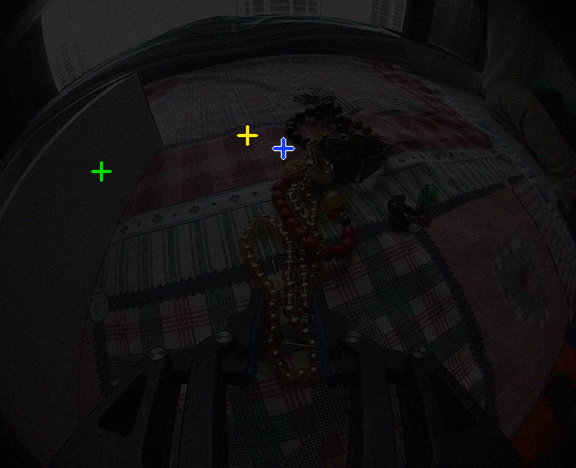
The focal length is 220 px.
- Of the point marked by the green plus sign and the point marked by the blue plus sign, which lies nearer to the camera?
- the point marked by the green plus sign
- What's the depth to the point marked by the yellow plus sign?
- 0.213 meters
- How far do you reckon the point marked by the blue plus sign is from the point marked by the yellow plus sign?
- 0.047 meters
